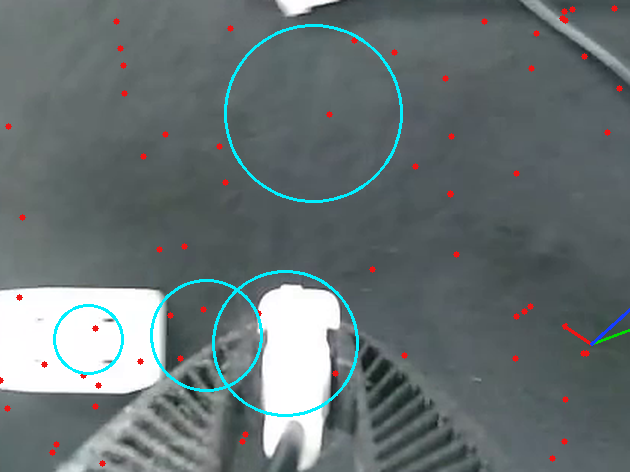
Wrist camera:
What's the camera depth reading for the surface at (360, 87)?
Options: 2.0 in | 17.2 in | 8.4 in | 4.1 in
8.4 in
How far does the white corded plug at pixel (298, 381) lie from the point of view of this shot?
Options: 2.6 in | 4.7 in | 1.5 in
4.7 in
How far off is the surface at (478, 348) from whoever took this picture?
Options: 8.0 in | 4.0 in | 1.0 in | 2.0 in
8.0 in
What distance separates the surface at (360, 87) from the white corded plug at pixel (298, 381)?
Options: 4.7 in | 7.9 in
4.7 in
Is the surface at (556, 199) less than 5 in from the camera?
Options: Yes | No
No
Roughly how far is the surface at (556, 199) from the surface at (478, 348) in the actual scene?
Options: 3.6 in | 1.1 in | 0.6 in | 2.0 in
2.0 in
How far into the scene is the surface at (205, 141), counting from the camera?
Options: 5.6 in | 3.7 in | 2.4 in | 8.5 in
8.5 in
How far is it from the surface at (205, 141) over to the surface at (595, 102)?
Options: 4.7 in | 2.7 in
4.7 in
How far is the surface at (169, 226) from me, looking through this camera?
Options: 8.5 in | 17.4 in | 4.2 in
8.5 in
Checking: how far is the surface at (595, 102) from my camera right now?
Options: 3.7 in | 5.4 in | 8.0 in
8.0 in
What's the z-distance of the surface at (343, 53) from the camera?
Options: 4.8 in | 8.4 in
8.4 in
